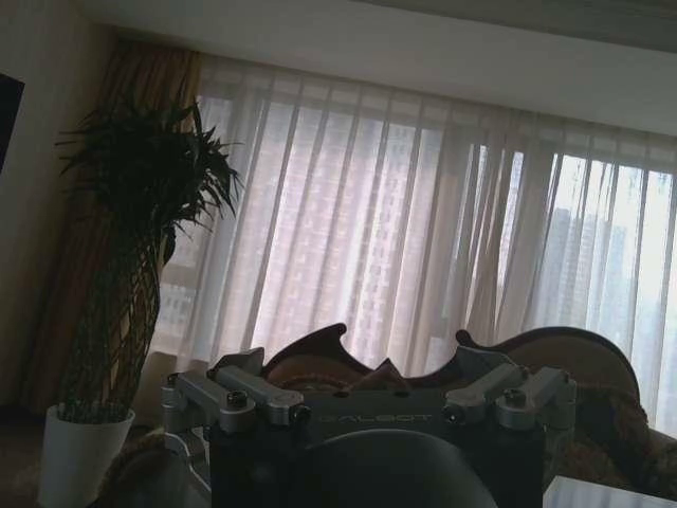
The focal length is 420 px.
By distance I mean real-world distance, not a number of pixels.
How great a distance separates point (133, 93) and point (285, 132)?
0.89 m

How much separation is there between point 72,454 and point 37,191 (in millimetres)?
1366

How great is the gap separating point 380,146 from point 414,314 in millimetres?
1042

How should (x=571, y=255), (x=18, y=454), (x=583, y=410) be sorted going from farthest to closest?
1. (x=571, y=255)
2. (x=18, y=454)
3. (x=583, y=410)

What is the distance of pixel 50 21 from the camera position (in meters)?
2.02

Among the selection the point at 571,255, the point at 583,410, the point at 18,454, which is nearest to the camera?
the point at 583,410

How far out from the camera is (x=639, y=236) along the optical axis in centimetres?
248.7

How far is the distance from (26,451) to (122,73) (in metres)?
2.09

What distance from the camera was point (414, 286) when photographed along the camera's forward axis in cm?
247.2

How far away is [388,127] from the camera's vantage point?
257.0 cm

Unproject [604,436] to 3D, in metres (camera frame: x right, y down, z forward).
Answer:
(0.956, 0.640, 1.494)

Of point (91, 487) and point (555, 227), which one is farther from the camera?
point (555, 227)

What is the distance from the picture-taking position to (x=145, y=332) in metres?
1.78

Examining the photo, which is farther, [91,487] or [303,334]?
[303,334]

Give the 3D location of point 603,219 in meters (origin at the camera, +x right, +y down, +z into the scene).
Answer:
(1.598, -0.241, 2.511)

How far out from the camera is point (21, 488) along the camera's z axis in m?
1.70

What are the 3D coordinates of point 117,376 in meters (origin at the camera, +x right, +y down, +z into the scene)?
(-1.215, 0.640, 2.267)

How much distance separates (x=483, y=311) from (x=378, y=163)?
1085 millimetres

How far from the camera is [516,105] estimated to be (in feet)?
7.73

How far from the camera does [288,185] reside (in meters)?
2.55

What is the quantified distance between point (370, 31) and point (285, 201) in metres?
1.05

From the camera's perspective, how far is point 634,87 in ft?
6.40

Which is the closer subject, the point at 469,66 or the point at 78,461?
the point at 78,461
